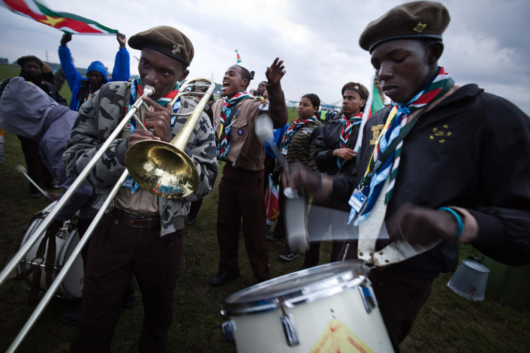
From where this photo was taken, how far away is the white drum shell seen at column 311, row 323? approx. 67.3 cm
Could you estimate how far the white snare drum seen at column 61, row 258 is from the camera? approx. 124.5 cm
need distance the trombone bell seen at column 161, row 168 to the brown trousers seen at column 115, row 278 approx. 36.9 cm
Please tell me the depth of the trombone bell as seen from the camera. approx. 88.8 cm
